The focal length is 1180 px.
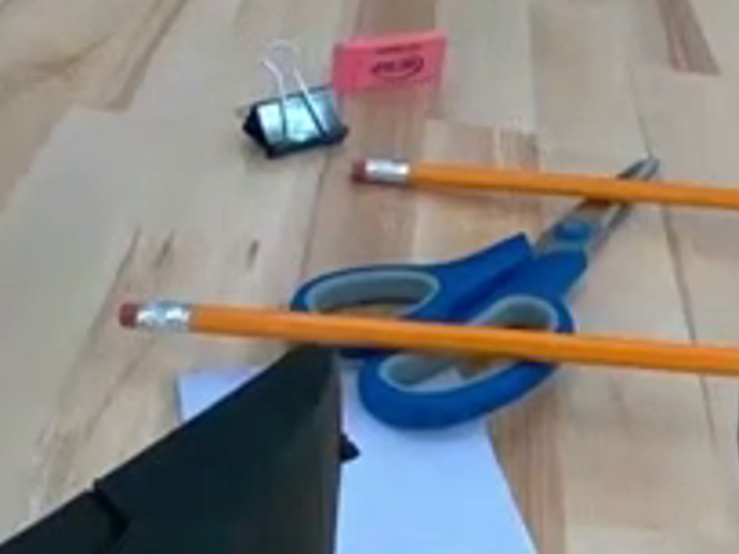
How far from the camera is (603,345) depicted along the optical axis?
312 mm

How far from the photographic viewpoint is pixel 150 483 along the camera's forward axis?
0.078m

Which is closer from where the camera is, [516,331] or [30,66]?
[516,331]

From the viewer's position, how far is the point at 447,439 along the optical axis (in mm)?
311

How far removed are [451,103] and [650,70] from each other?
0.110 meters

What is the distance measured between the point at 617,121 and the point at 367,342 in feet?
0.692

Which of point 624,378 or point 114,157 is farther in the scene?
point 114,157

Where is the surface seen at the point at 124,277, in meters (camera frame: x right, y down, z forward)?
(-0.073, -0.001, 0.359)

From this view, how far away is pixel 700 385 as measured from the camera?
34.6cm

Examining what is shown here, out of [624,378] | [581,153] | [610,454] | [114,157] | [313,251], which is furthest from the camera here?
[581,153]

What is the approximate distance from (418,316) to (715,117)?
0.220 m

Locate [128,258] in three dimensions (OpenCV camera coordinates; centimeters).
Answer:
(-7.3, -0.6, 36.7)

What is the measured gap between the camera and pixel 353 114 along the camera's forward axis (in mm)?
458

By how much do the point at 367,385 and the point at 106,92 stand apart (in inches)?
7.82

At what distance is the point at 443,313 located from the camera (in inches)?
13.40

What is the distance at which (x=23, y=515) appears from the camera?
11.07 inches

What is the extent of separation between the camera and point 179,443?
3.34 inches

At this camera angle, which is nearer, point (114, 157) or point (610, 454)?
point (610, 454)

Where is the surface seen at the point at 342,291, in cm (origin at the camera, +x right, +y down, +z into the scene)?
(-0.7, 0.4, 35.3)

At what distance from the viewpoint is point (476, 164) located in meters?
0.437

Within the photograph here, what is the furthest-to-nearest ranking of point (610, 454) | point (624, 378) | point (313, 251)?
point (313, 251), point (624, 378), point (610, 454)

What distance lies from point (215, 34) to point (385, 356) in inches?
9.20

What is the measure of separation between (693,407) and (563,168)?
0.133m
